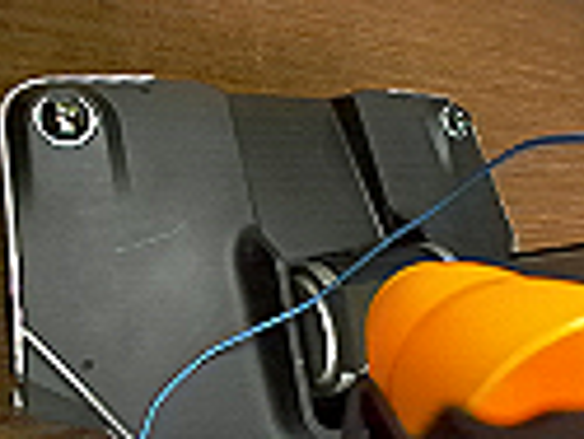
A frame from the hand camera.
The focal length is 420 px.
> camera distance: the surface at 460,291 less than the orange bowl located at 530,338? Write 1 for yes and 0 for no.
0
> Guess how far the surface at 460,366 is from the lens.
The surface at 460,366 sits about 12.0 cm away.
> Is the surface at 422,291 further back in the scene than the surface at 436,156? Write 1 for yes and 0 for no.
0
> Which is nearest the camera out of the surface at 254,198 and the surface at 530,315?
The closer one is the surface at 530,315.
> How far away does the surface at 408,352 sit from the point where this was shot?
The depth is 14.1 cm.
